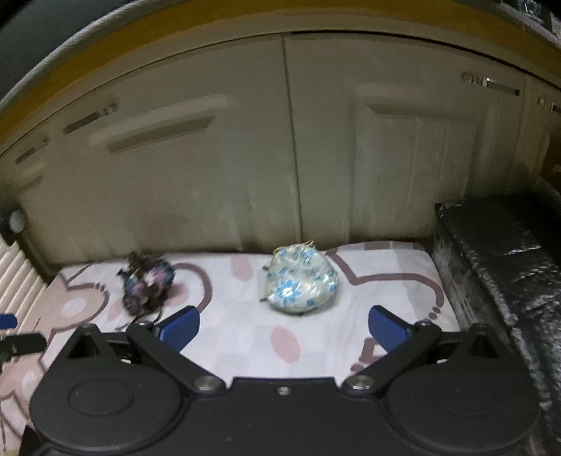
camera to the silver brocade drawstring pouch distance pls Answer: 297 millimeters
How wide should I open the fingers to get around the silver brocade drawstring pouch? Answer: 85 millimeters
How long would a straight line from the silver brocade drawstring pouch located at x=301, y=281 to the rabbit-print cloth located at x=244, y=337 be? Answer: 91 millimeters
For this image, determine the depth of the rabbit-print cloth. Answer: 274 millimeters
